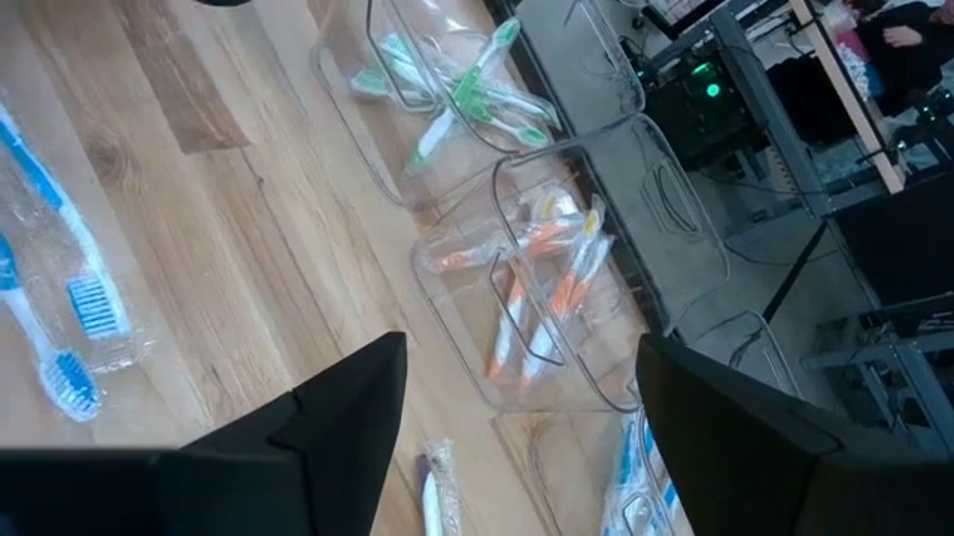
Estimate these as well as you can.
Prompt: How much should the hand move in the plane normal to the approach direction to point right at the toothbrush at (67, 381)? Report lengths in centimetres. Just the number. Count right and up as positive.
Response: -18.3, -6.0

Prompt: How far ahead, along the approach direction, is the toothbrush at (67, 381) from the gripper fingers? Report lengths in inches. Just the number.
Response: 3.1

